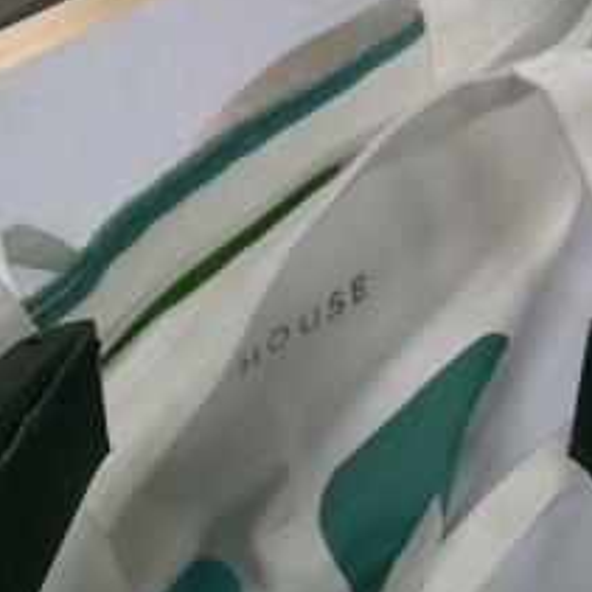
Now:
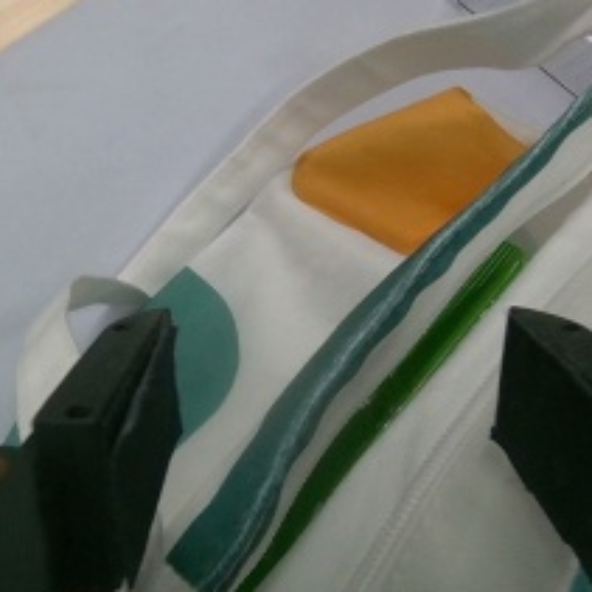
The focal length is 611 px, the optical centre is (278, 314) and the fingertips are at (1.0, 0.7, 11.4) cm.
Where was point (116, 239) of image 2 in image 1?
[82, 222]
